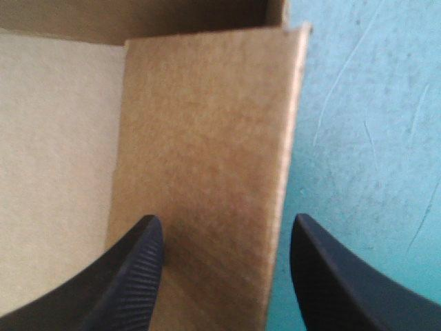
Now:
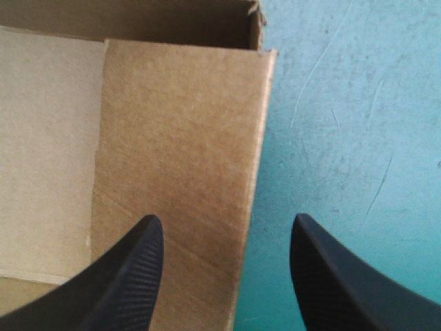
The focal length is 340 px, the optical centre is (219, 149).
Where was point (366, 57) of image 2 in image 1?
[408, 55]
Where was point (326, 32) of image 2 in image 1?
[357, 22]
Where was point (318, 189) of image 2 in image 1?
[346, 223]
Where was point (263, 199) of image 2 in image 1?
[277, 235]
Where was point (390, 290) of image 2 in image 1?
on the gripper
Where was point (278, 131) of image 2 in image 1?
[296, 150]
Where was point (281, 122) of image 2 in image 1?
[300, 138]
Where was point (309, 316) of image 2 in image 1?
on the gripper
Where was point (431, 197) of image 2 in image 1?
out of view
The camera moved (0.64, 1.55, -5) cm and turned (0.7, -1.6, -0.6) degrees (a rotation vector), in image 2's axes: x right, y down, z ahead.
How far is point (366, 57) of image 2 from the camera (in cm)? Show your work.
Same point in image 1: (408, 55)
Lens distortion: small
With the camera's turn undone = (408, 55) rotated by (-0.7, 1.6, 0.6) degrees = (421, 60)
Parallax in x = 421 − 366 = 55 px
Pixels from centre = 421 − 219 = 202 px
Depth = (focal length × move right − pixels from centre × move ahead) / parallax = (340 × 0.64 − 202 × (-5)) / 55 = (217.6 − (-1010)) / 55 = 1227.6 / 55 = 22.3 cm
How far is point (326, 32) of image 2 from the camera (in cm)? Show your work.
Same point in image 1: (357, 22)
Lens distortion: small
With the camera's turn undone = (357, 22) rotated by (-0.7, 1.6, 0.6) degrees = (369, 27)
Parallax in x = 369 − 326 = 43 px
Pixels from centre = 369 − 219 = 150 px
Depth = (focal length × move right − pixels from centre × move ahead) / parallax = (340 × 0.64 − 150 × (-5)) / 43 = (217.6 − (-750)) / 43 = 967.6 / 43 = 22.5 cm
